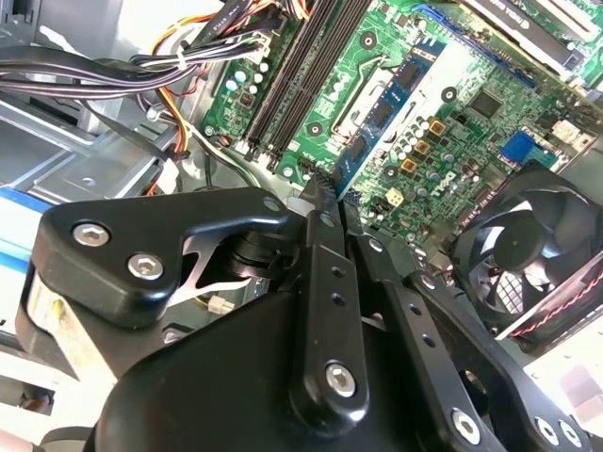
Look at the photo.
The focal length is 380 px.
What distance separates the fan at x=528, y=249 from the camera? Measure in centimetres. 22.8 centimetres.
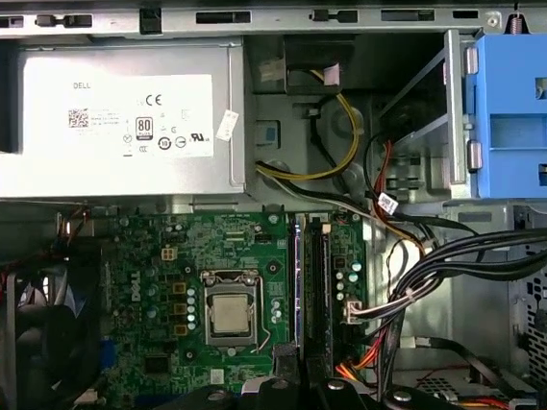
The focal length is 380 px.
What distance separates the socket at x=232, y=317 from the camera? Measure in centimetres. 32.7 centimetres.
